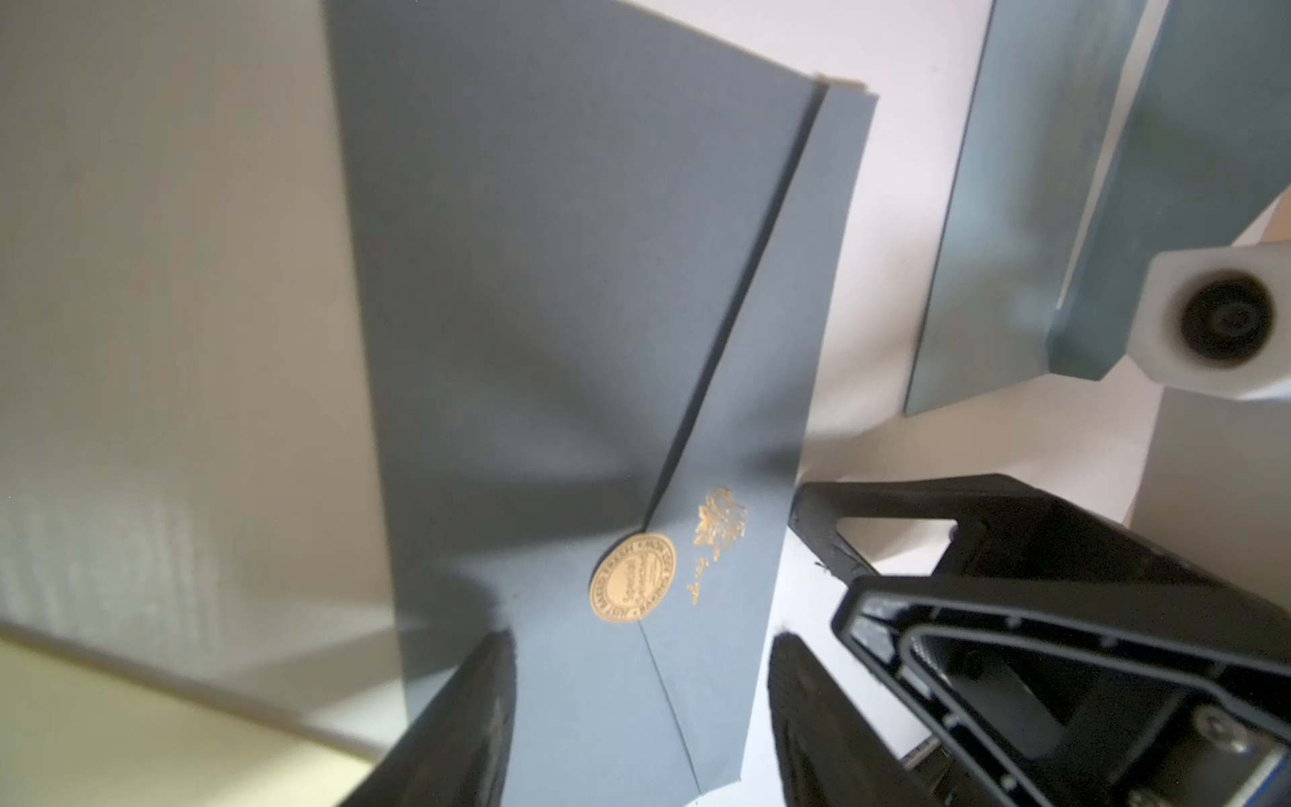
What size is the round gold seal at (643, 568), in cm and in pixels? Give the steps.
Real span ≈ 2.6 cm
Endpoints: (597, 615), (670, 542)
Span in the image = √((670 − 597)² + (615 − 542)²) = 103 px
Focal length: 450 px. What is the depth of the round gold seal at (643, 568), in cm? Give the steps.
Distance = focal length × real span ÷ span in the image = 450 × 2.6 ÷ 103 = 11.4 cm
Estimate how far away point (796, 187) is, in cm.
10.3
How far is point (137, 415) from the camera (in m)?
0.062
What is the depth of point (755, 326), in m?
0.111
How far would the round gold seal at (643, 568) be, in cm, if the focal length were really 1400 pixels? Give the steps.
Distance = focal length × real span ÷ span in the image = 1400 × 2.6 ÷ 103 = 35.3 cm
